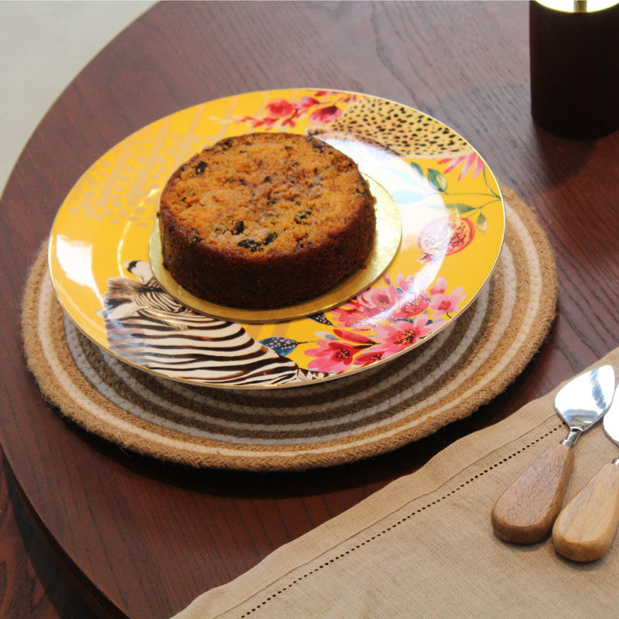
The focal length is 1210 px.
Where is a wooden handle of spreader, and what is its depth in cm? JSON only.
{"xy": [534, 498], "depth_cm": 61.5}
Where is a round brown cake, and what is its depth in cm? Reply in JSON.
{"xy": [265, 221], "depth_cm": 73.3}
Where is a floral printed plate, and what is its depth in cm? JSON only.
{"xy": [295, 345], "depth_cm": 69.7}
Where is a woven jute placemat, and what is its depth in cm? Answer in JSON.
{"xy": [305, 407], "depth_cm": 69.7}
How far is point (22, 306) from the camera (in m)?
0.78
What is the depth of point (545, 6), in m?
0.81
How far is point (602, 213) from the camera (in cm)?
80.2
